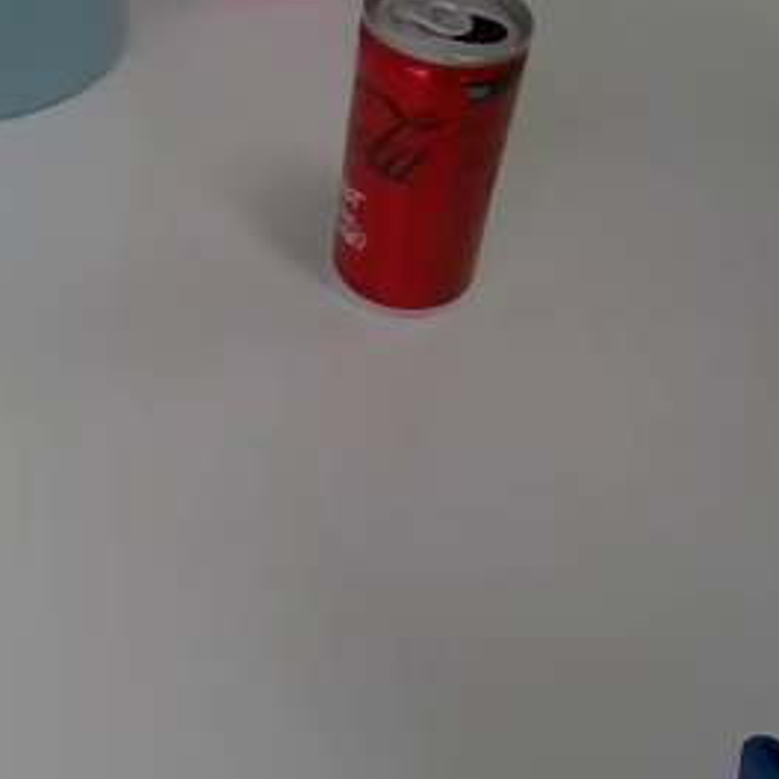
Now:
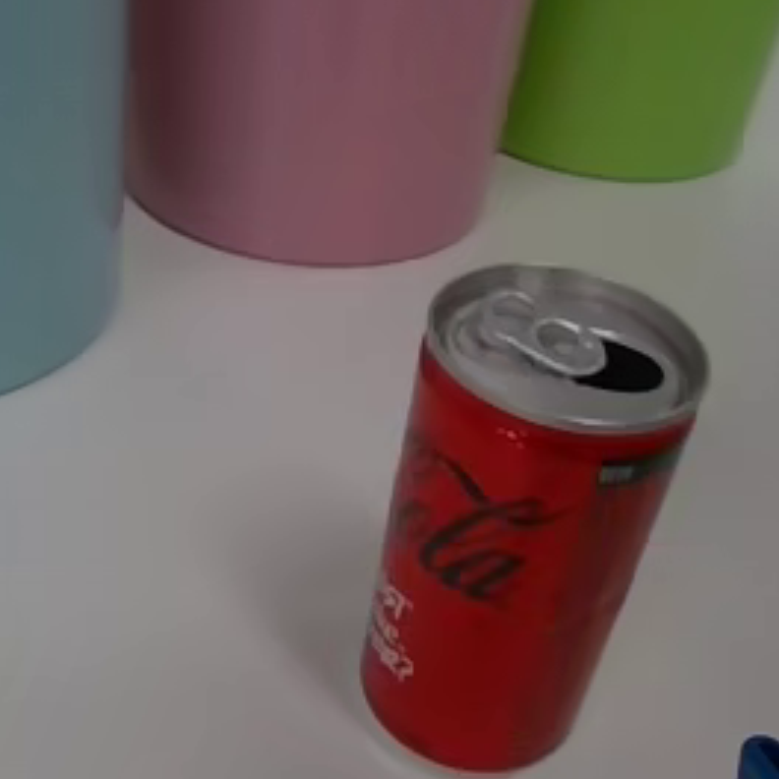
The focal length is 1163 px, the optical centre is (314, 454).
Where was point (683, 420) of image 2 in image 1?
[518, 56]
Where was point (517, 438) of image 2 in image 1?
[419, 74]
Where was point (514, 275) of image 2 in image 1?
out of view
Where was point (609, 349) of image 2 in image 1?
[474, 20]
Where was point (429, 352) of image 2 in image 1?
[365, 27]
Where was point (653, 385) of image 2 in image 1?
[501, 38]
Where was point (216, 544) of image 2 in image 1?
[229, 192]
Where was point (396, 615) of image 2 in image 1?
[354, 206]
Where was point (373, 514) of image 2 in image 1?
[335, 168]
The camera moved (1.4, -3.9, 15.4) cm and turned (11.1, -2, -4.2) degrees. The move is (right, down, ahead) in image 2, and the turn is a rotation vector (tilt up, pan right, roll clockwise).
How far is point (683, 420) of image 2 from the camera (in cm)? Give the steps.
Same point in image 1: (518, 56)
Lens distortion: small
With the camera's turn undone = (518, 56) rotated by (-11.1, 2, 4.2) degrees = (570, 309)
Parallax in x = 570 - 683 = -113 px
Pixels from centre = 570 - 314 = 256 px
Depth = (focal length * move right - pixels from centre * move ahead) / parallax = (1163 * 1.4 - 256 * 15.4) / (-113) = (1628.2 - 3942.4) / (-113) = -2314.2 / (-113) = 20.5 cm
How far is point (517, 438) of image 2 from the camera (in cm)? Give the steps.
Same point in image 1: (419, 74)
Lens distortion: small
With the camera's turn undone = (419, 74) rotated by (-11.1, 2, 4.2) degrees = (473, 320)
Parallax in y = 320 - 438 = -118 px
Pixels from centre = 320 - 454 = -134 px
Depth = (focal length * move down - pixels from centre * move ahead) / parallax = (1163 * (-3.9) - (-134) * 15.4) / (-118) = (-4535.7 - (-2063.6)) / (-118) = -2472.1 / (-118) = 20.9 cm
